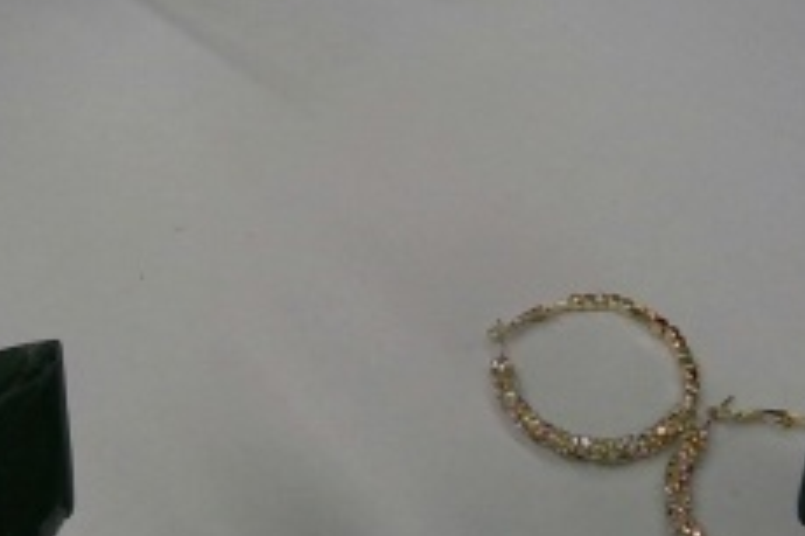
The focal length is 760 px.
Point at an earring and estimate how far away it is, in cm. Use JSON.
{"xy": [600, 450], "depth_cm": 15.4}
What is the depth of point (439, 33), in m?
0.256
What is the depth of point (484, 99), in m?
0.230
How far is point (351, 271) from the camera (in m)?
0.196
